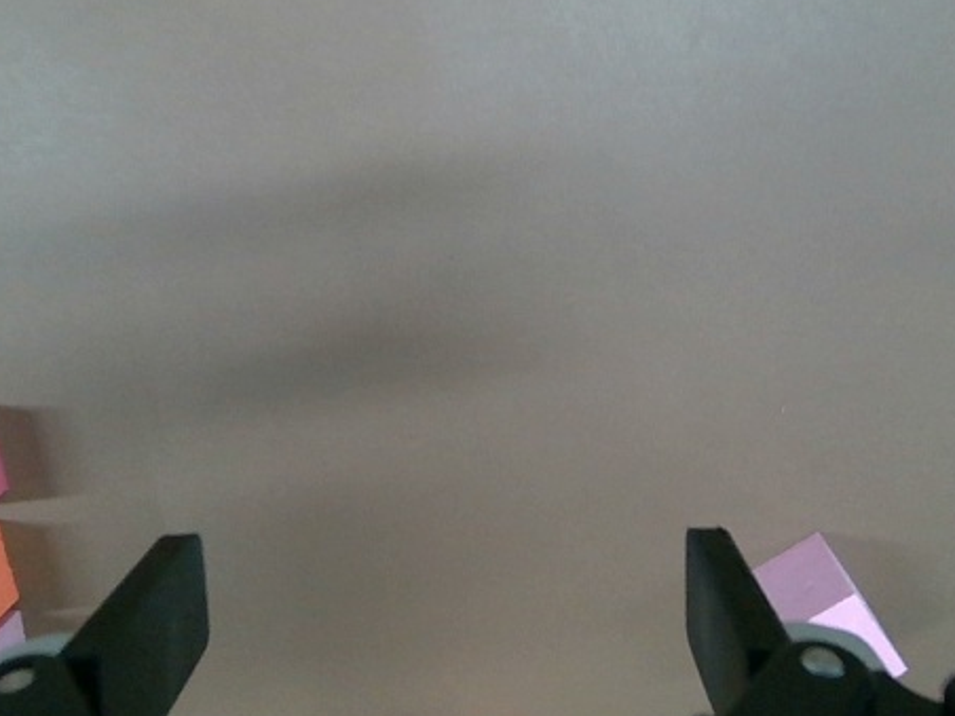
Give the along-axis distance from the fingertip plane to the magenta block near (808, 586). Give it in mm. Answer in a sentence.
Along where the gripper points, the separation between its tips and the magenta block near (808, 586) is 296 mm.
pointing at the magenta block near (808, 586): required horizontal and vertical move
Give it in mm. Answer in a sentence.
Aligning the claw with the magenta block near (808, 586) in the gripper frame takes 195 mm right and 181 mm down.
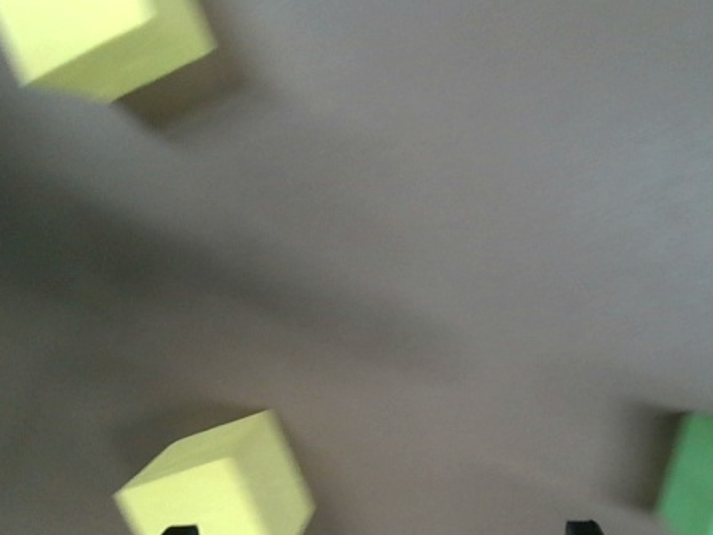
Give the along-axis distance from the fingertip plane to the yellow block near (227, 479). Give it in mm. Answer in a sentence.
Along where the gripper points, the separation between its tips and the yellow block near (227, 479) is 107 mm.
